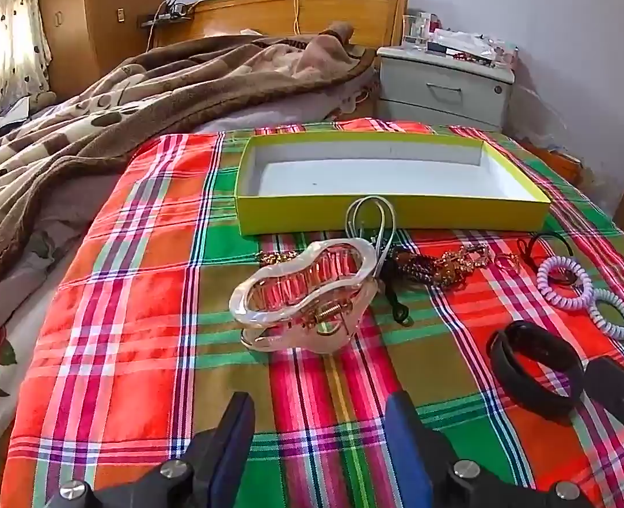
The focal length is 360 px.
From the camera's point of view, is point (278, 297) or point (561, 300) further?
point (561, 300)

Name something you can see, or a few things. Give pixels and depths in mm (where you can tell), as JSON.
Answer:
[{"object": "brown blanket", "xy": [7, 189]}, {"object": "plaid cloth", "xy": [140, 351], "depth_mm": 187}, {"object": "black wristband", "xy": [534, 371]}, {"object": "empty yellow-green box", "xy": [458, 214], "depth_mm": 277}, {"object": "grey nightstand", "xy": [445, 86], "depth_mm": 891}]

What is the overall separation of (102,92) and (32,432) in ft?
4.380

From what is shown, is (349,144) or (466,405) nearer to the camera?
(466,405)

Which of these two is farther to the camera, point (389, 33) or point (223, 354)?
point (389, 33)

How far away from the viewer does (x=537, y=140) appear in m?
1.056

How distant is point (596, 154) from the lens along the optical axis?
105.6cm

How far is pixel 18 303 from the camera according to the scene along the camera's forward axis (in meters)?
0.360

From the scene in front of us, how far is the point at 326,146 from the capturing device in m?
0.386

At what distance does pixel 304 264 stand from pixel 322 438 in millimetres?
95

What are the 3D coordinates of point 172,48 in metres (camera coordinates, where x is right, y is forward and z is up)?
(-0.579, 1.241, 0.896)

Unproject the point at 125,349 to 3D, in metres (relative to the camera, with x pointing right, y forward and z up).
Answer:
(-0.113, 0.188, -0.054)

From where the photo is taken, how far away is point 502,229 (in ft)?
0.949

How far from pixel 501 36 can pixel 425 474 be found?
1.528 meters

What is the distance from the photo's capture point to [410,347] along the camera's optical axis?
19.0 centimetres

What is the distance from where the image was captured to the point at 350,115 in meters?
0.984

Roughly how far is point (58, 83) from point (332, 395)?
2625 mm

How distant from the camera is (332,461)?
0.139 meters
